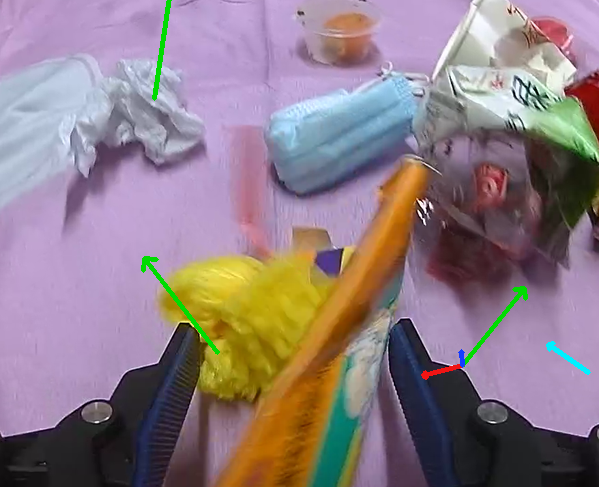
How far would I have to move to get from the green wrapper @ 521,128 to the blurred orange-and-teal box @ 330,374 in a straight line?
95mm
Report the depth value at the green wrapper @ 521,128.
117mm
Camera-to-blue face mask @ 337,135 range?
174mm
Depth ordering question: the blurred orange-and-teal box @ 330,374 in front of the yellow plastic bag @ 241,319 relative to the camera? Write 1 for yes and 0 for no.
1
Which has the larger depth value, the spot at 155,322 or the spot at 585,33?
the spot at 585,33
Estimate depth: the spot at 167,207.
180mm
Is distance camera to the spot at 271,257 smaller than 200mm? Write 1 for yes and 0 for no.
1
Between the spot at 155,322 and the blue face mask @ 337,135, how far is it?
106mm
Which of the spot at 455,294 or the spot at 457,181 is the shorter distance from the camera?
the spot at 457,181
